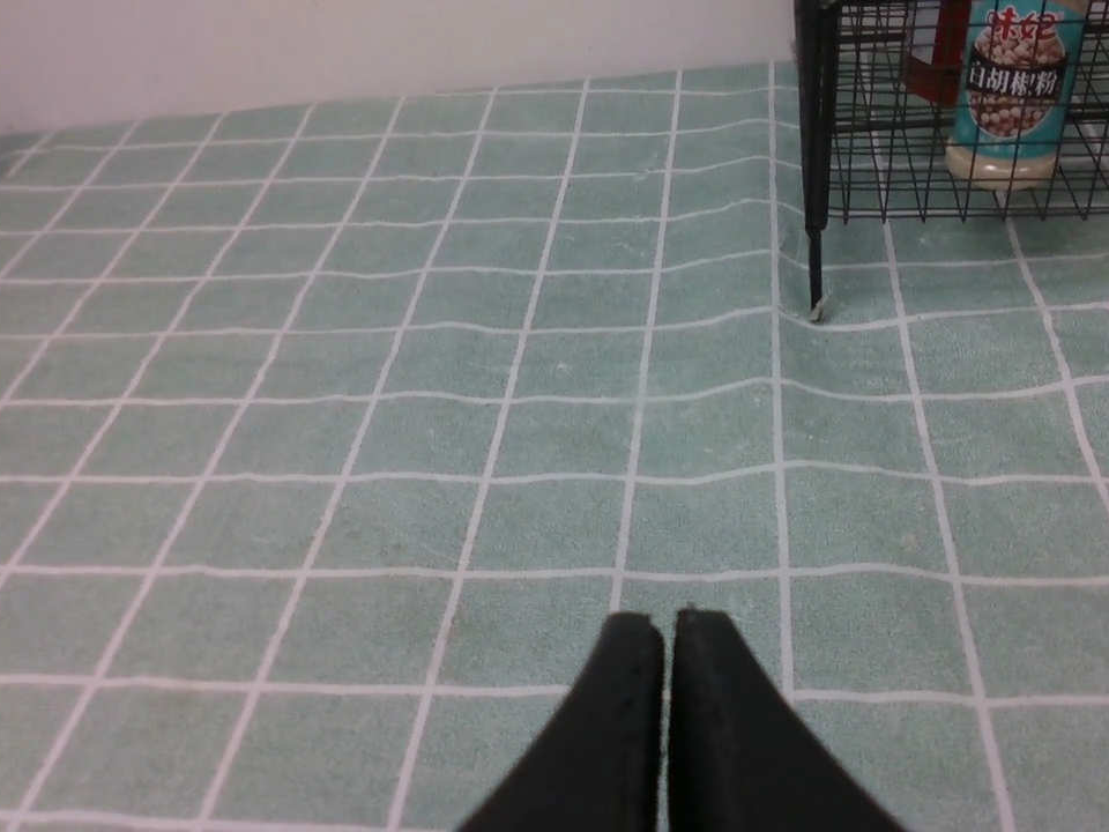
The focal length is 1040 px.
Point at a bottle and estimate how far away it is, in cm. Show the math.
Position in the image: (1021, 53)
Edges: (961, 81), (1067, 100)
Span in the image = sqrt((1067 - 961)^2 + (100 - 81)^2) = 108 px
True span: about 3.9 cm
Depth = focal length * true span / span in the image = 1040 * 3.9 / 108 = 37.6 cm
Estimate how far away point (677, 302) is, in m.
0.39
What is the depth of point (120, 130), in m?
0.52
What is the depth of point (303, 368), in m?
0.38
